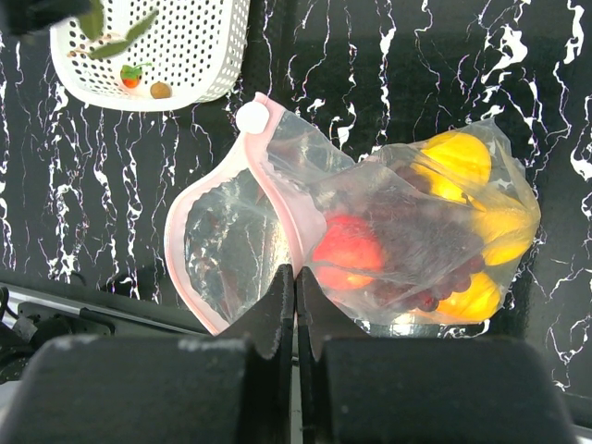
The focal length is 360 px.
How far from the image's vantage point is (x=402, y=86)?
39.6 cm

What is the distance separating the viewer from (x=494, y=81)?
369 mm

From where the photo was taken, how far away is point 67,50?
0.440 metres

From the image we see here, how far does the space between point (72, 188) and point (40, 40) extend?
229 mm

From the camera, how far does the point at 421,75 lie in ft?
1.276

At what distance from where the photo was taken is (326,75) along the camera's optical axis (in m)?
0.420

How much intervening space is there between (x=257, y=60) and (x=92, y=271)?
403 millimetres

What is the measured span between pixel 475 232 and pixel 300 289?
224mm

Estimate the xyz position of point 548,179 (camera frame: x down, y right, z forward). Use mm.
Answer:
(-47, 251, 362)

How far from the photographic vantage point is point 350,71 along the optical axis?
1.351 feet

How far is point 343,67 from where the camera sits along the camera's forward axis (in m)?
0.414

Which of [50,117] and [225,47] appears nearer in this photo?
[225,47]

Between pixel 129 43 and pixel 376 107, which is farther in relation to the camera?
pixel 129 43

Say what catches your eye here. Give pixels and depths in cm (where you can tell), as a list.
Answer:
- red apple [347, 251]
- pink zipper strip [278, 198]: 15.6 cm

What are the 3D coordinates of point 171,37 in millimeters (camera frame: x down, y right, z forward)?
(-248, -168, 472)

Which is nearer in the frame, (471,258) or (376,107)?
(471,258)

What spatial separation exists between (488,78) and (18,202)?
0.708 m

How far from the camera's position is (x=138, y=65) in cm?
48.8
